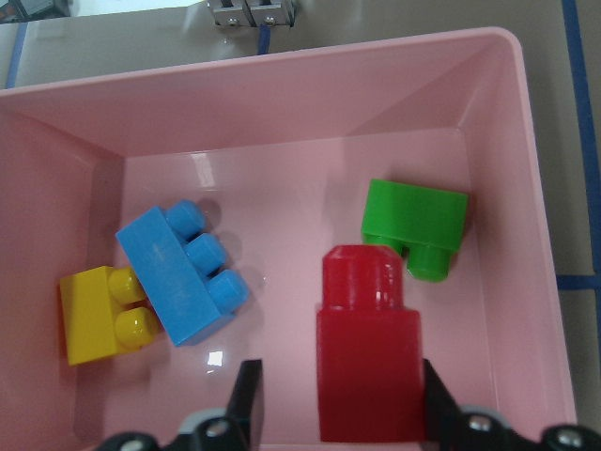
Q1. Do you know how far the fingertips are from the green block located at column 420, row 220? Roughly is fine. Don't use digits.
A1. fifteen centimetres

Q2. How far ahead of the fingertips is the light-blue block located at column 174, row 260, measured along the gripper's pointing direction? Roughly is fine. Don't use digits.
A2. fifteen centimetres

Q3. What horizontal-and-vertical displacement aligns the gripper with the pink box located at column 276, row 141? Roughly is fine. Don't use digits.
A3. left: three centimetres, up: ten centimetres

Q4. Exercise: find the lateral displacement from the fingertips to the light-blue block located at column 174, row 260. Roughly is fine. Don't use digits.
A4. left: ten centimetres

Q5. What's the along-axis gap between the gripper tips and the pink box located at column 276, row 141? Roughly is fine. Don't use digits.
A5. twenty centimetres

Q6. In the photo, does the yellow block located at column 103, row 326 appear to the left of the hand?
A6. yes

